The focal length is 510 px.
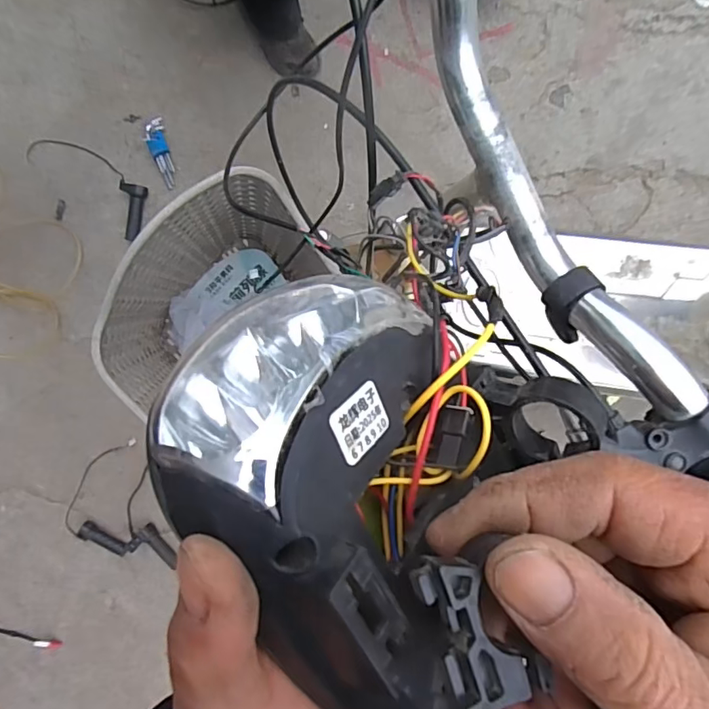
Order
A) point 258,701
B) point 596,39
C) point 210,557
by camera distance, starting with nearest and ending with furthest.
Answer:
point 210,557
point 258,701
point 596,39

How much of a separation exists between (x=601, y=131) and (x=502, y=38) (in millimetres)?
316

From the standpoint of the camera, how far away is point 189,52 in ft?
4.037

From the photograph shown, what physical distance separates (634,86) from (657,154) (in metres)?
0.160

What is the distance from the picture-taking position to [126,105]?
124.8 centimetres

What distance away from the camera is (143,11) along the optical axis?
1225 millimetres

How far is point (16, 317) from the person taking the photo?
122.0cm

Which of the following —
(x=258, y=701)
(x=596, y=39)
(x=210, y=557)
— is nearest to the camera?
(x=210, y=557)

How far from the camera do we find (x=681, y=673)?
4.35 inches

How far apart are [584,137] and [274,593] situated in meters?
1.353

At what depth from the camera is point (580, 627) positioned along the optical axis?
0.114 m

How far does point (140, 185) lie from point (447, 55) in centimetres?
114.8

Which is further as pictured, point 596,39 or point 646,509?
point 596,39

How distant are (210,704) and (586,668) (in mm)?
84

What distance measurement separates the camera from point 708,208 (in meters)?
1.227

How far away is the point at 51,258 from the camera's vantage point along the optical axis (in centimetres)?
125.1

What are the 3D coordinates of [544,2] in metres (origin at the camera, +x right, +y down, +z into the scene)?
(0.415, -0.791, 1.215)

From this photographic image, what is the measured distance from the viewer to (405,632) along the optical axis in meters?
0.130

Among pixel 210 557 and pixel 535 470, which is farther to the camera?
pixel 535 470

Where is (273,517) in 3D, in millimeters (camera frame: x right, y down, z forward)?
(-19, 38, 116)

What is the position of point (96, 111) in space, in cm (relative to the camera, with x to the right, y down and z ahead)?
(-66.0, -61.4, 125.0)

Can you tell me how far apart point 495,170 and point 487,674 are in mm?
248

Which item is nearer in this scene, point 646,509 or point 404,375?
point 646,509
